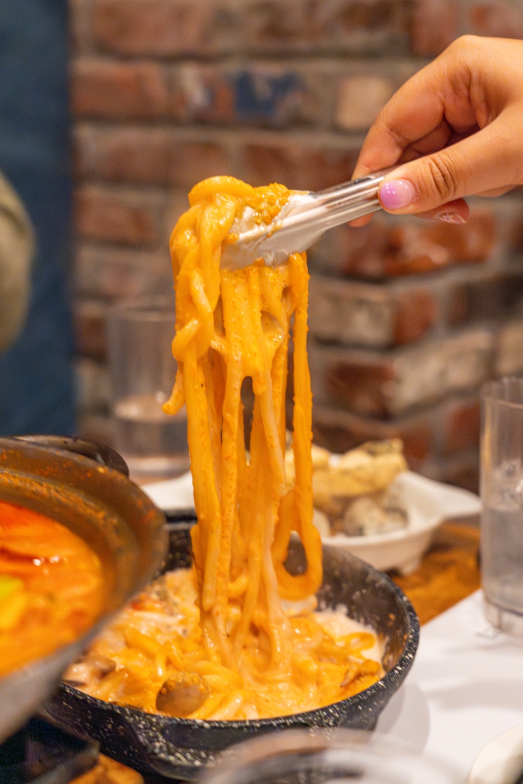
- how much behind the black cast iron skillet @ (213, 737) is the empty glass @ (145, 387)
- Approximately 0.469 m.
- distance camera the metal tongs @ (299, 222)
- Approximately 0.629 m.
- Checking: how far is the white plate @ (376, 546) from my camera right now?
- Approximately 0.775 m.
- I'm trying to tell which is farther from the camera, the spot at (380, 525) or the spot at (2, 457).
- The spot at (380, 525).
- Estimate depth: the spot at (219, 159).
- Approximately 1.214 m.
